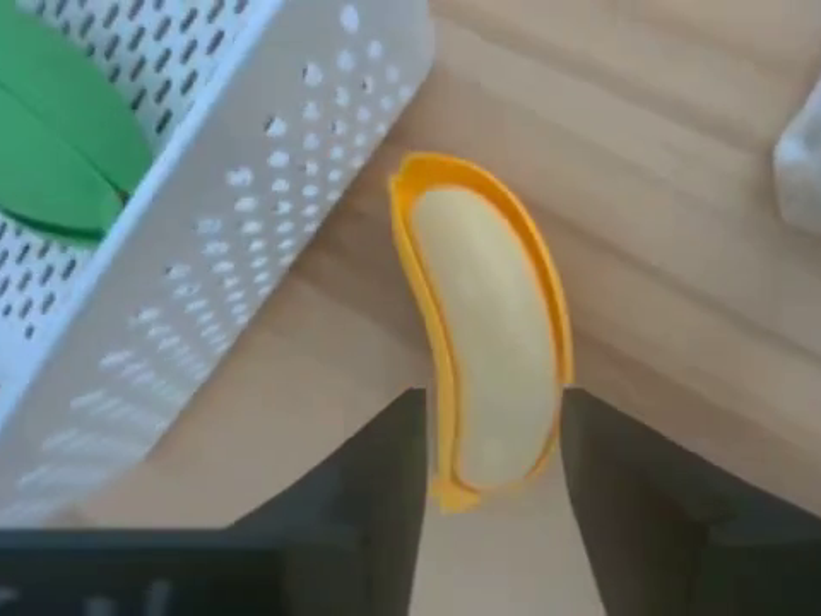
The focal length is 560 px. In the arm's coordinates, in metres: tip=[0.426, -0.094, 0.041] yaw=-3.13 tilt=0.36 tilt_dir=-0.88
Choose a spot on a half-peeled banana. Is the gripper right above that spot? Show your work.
Half-peeled banana: at (486, 349)
Going straight down, the gripper lands at: (516, 382)
Offset right in the image ≈ -0.007 m
Offset up in the image ≈ 0.008 m
Image right, in the arm's axes = (cos(yaw), sin(yaw)) = (cos(-3.13), sin(-3.13)) = (-1.000, -0.012)
Image up, in the arm's axes = (-sin(yaw), cos(yaw)) = (0.012, -1.000)
Move = offset right * image right + offset up * image up = -0.007 * (-1.000, -0.012) + 0.008 * (0.012, -1.000) = (0.007, -0.008) m
New position = tip + move = (0.426, -0.094) + (0.007, -0.008) = (0.433, -0.102) m
Length of the move = sqrt(0.007^2 + (-0.008)^2) = 0.011 m
Lined up (within 0.02 m)? 0.011 < 0.02, so yes
